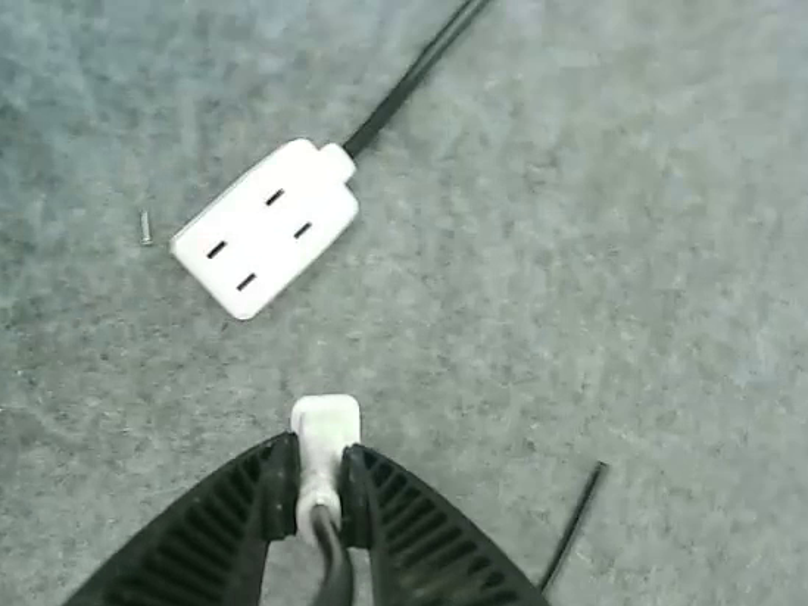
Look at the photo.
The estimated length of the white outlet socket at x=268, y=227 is 59 mm.
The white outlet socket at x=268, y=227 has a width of 30 mm.
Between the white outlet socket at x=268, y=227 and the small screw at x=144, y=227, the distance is 38 mm.
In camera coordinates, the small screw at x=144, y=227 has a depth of 194 mm.
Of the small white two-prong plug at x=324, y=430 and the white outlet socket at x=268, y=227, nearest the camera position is the small white two-prong plug.
